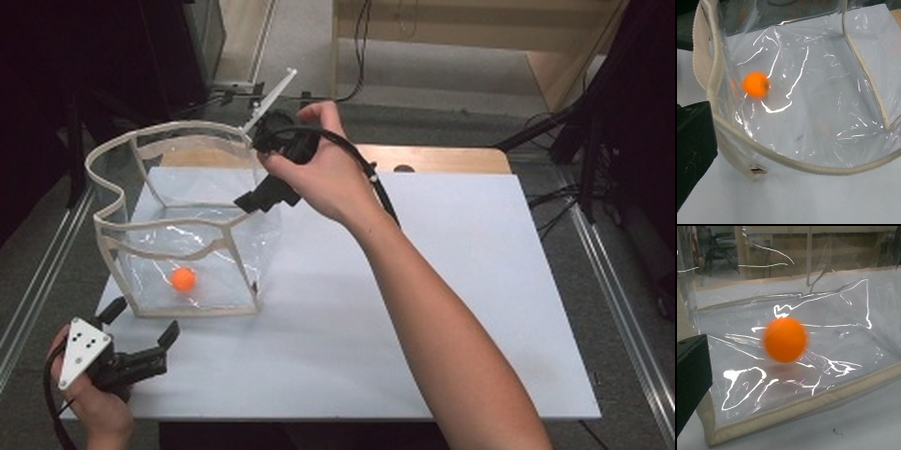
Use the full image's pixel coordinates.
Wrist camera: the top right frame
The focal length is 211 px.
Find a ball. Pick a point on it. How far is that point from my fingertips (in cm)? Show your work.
Where the fingertips would meet: at (820, 124), depth ~ 11.2 cm
Ball: at (756, 85), depth ~ 34.4 cm
Forward = object depth - fingertip depth = 34.4 - 11.2 = 23.2 cm
Right of the fingertips ~ -8.7 cm
Down from the fingertips ~ -5.0 cm
Total distance = sqrt(forward**2 + right**2 + down**2) = sqrt(23.2**2 + (-8.7)**2 + (-5.0)**2) = 25.3 cm
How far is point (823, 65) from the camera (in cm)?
38.1
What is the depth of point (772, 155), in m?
0.111
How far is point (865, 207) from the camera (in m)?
0.296
